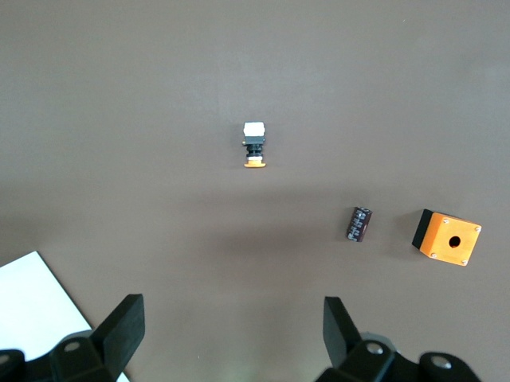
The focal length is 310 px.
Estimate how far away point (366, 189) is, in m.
0.585
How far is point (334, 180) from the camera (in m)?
0.583
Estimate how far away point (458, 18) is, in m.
0.526
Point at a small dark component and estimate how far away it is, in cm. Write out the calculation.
Location: (359, 223)
Opposite edges: (352, 240), (364, 208)
Apparent size = √((364 − 352)² + (240 − 208)²) = 34 px
Actual size ≈ 6.6 cm
Depth = focal length × actual size ÷ apparent size = 310 × 6.6 ÷ 34 = 60.2 cm
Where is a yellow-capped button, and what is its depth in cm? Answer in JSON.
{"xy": [254, 144], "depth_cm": 54.5}
